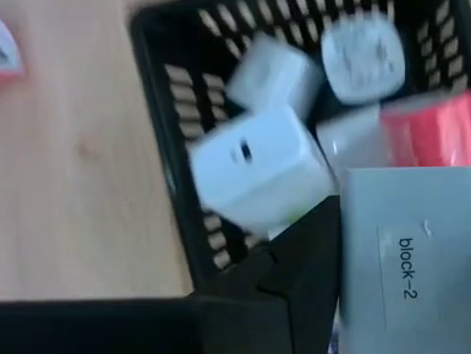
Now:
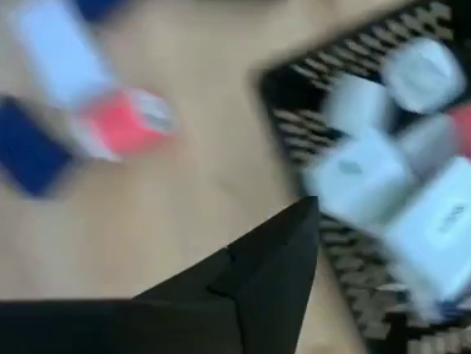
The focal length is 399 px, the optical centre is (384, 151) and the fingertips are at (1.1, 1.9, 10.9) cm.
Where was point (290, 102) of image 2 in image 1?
[188, 59]
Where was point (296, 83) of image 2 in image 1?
[200, 37]
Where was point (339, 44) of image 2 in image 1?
out of view
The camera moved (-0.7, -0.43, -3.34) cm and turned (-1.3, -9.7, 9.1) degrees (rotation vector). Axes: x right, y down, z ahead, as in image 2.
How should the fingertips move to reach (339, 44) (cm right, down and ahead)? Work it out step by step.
Match in image 1: out of view, so can't triangulate
Depth by eye ≈ 17.7 cm
Right of the camera = (x - centre x) × depth / focal length = (339 - 384) × 17.7 / 399 = -2.0 cm
Down from the camera = (y - centre y) × depth / focal length = (44 - 151) × 17.7 / 399 = -4.7 cm
Offset = (right, down, depth) - fingertips = (-2.0, -4.7, 17.7) - (1.1, 1.9, 10.9) = (-3.1, -6.6, 6.8) cm
Between the fingers? no
